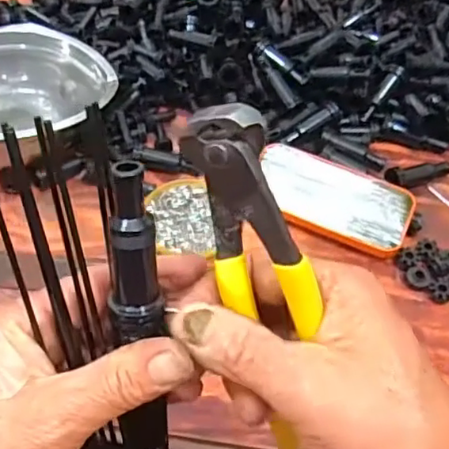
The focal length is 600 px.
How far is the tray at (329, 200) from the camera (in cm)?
54.6
